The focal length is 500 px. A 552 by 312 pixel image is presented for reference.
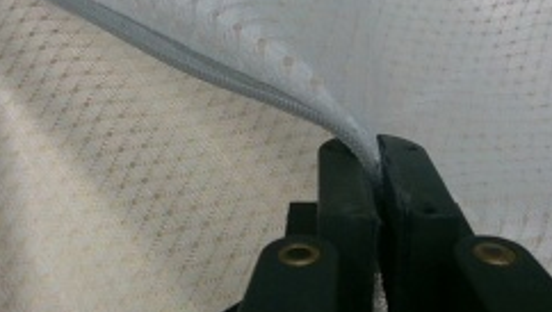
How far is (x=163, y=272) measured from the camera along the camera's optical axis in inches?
6.38

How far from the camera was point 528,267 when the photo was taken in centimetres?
6.7

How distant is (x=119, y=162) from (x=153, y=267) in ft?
0.123

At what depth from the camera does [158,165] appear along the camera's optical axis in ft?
0.567

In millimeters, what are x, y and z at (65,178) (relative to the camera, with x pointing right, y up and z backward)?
(-69, -7, -171)

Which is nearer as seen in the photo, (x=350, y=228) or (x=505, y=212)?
(x=350, y=228)

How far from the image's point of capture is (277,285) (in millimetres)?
67

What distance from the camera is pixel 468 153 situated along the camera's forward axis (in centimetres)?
18.7

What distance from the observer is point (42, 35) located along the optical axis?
7.20 inches

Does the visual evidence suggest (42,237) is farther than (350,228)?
Yes

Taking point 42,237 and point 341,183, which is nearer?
point 341,183

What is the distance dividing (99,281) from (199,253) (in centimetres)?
3.1

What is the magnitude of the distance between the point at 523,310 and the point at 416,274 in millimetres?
20

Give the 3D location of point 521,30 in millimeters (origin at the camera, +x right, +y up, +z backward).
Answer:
(106, 54, -204)

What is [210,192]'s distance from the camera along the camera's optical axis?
0.561ft

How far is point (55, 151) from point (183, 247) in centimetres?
5.4

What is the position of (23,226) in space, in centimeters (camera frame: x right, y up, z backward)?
(-7.8, -2.2, -16.4)

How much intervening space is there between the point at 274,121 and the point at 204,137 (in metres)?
0.025

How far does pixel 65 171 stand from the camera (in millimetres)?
172

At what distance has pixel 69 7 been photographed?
0.585ft

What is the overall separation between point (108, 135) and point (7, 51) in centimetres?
4.8
